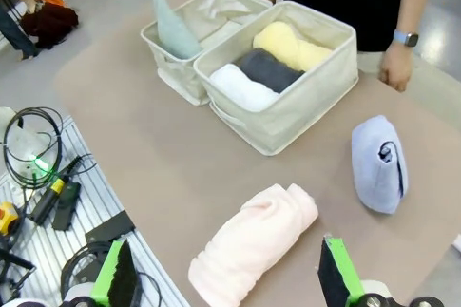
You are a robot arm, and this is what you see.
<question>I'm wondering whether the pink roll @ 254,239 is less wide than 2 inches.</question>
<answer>Nope</answer>
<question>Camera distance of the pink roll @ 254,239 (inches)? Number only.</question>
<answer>19.9</answer>
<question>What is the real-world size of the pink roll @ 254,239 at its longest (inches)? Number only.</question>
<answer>9.3</answer>
